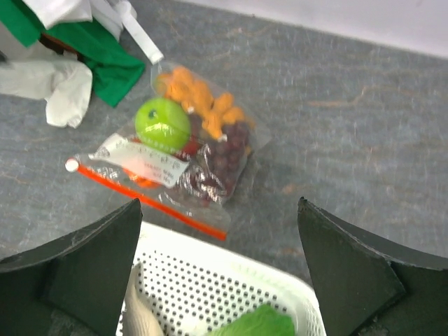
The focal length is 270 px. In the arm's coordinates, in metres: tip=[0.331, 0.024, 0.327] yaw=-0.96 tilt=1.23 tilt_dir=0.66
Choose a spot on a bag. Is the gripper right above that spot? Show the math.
Bag: pixel (178, 157)
Spot straight below the gripper: (250, 249)
Error right in the picture ≈ -0.092 m
Error up in the picture ≈ 0.122 m
Picture right, in the arm's axes = (cos(yaw), sin(yaw)) = (cos(-0.96), sin(-0.96)) = (0.574, -0.819)
Picture up, in the arm's axes = (-sin(yaw), cos(yaw)) = (0.819, 0.574)
Move = error right × picture right + error up × picture up = -0.092 × (0.574, -0.819) + 0.122 × (0.819, 0.574) = (0.047, 0.145) m
New position = tip + move = (0.331, 0.024) + (0.047, 0.145) = (0.378, 0.169) m
Distance to move = √(0.047² + 0.145²) = 0.152 m
Lined up (within 0.02 m)? 0.152 ≥ 0.02, so no
